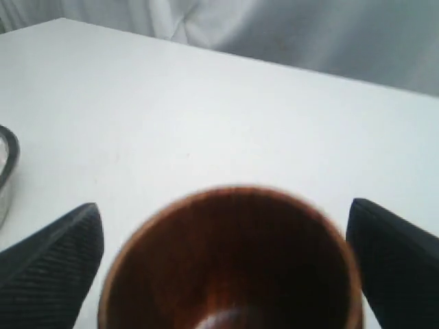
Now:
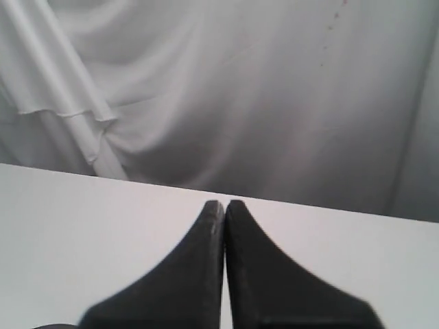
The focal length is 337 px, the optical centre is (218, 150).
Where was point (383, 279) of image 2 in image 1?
out of view
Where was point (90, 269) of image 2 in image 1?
[84, 96]
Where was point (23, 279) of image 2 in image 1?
[12, 89]
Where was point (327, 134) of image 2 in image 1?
out of view
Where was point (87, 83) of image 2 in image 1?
out of view
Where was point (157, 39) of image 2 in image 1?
out of view
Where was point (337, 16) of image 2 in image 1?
out of view
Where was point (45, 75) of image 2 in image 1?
out of view
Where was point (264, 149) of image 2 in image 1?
[378, 57]
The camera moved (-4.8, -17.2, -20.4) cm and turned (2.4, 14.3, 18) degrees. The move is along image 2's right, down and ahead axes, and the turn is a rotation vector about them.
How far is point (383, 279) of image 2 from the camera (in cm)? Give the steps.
Same point in image 1: out of view, so can't triangulate
Estimated depth: about 43.0 cm
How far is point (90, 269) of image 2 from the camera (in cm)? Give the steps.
Same point in image 1: (84, 96)
Lens distortion: small
With the camera's turn undone = (84, 96) rotated by (-2.4, -14.3, -18) degrees = (-35, 168)
Disparity in x = -35 - 90 = -125 px
Pixels from centre = -35 - 218 = -253 px
Depth = (focal length * move right - pixels from centre * move ahead) / disparity = (337 * (-4.8) - (-253) * (-20.4)) / (-125) = (-1617.6 - 5161.2) / (-125) = -6778.8 / (-125) = 54.2 cm
